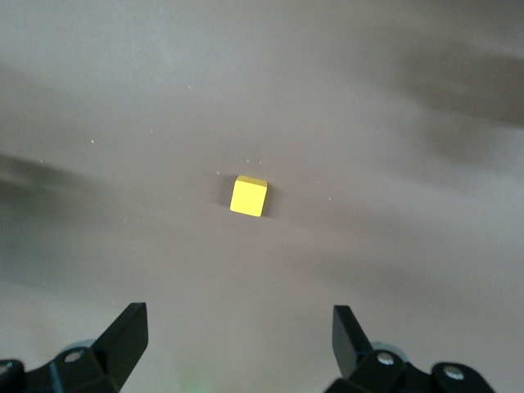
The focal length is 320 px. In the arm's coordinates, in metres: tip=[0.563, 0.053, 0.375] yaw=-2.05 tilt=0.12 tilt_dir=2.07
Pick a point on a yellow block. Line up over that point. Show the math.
Yellow block: pixel (250, 190)
Going straight down, the gripper lands at: (270, 185)
Gap right in the picture: about -0.029 m
Gap up in the picture: about 0.002 m
Picture right, in the arm's axes = (cos(yaw), sin(yaw)) = (cos(-2.05), sin(-2.05)) = (-0.461, -0.887)
Picture up, in the arm's axes = (-sin(yaw), cos(yaw)) = (0.887, -0.461)
Move = gap right * picture right + gap up * picture up = -0.029 * (-0.461, -0.887) + 0.002 * (0.887, -0.461) = (0.015, 0.025) m
New position = tip + move = (0.563, 0.053) + (0.015, 0.025) = (0.578, 0.078) m
Length of the move = sqrt(0.015^2 + 0.025^2) = 0.029 m
Already lined up (within 0.02 m)? 0.029 >= 0.02, so no
